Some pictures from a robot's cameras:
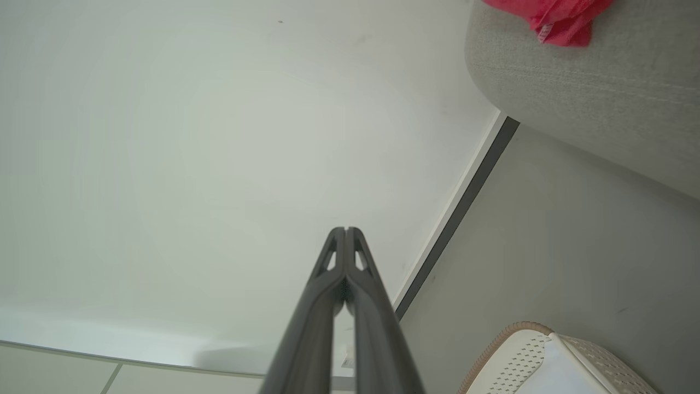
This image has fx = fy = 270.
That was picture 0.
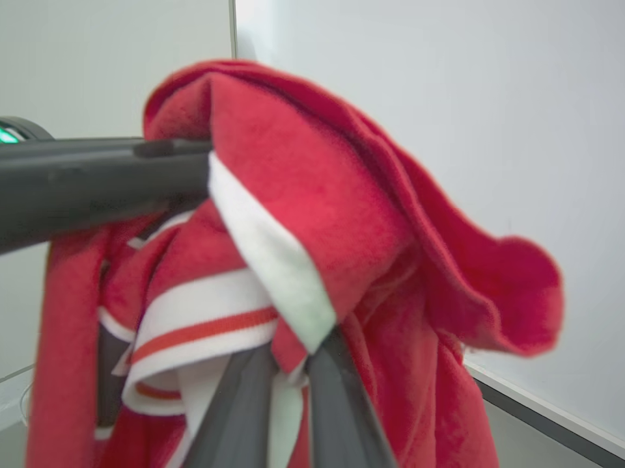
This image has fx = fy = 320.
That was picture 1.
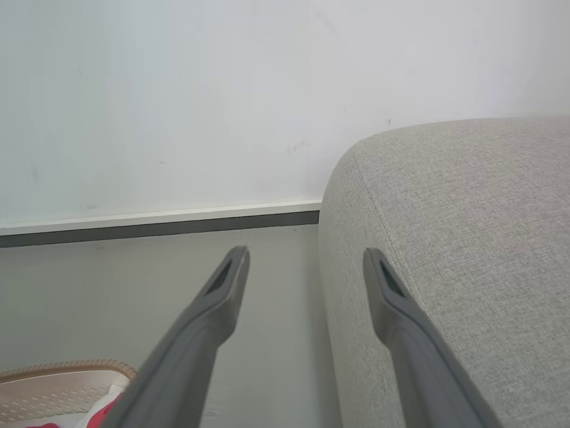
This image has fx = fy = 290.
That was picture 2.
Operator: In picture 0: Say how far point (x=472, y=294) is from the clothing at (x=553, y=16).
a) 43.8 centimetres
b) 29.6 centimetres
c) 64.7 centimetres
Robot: c)
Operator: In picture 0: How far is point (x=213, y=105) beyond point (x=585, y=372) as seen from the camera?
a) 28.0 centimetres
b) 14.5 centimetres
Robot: a)
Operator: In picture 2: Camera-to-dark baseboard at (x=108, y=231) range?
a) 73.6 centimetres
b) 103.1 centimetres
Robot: a)
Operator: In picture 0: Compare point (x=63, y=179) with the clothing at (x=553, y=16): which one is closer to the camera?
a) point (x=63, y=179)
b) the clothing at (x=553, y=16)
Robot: b)
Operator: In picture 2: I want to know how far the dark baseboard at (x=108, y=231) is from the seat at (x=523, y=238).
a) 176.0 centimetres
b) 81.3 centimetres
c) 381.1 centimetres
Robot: b)
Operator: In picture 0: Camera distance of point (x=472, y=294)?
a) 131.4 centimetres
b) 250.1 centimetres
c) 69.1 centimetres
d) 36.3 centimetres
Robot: c)
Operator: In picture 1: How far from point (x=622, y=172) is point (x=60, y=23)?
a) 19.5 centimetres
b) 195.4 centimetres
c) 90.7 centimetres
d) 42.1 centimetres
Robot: c)
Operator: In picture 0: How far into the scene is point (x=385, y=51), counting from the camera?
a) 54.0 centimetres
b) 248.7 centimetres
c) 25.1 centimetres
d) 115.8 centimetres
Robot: a)
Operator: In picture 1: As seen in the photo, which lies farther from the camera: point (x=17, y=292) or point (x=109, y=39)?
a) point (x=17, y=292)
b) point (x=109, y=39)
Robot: b)
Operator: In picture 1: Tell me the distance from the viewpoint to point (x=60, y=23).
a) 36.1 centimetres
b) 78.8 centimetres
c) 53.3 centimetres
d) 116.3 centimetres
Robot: c)
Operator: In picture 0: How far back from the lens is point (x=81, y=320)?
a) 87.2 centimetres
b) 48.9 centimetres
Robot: a)
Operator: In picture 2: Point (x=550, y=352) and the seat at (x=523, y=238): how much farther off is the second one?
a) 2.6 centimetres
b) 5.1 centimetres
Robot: b)
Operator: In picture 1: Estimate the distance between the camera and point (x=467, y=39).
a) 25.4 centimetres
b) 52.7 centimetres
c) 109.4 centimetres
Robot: b)
